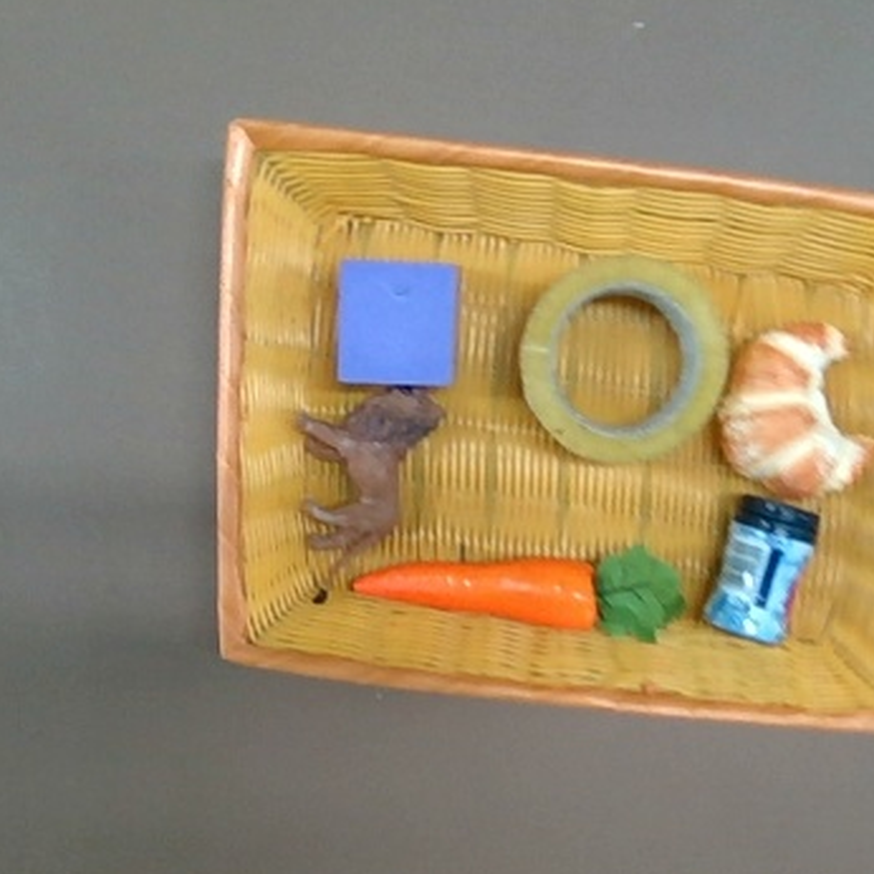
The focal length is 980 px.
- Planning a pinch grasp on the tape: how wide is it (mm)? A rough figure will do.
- 113 millimeters
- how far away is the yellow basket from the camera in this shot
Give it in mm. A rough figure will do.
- 522 millimeters
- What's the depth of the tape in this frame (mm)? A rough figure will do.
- 530 millimeters
